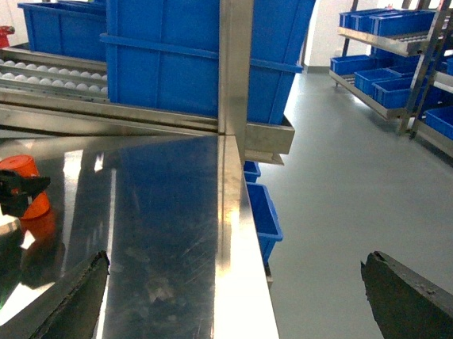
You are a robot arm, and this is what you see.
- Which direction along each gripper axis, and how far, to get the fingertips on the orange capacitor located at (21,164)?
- left: 26.0 centimeters, down: 11.3 centimeters, forward: 30.4 centimeters
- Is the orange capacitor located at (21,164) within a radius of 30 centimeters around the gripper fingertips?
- no
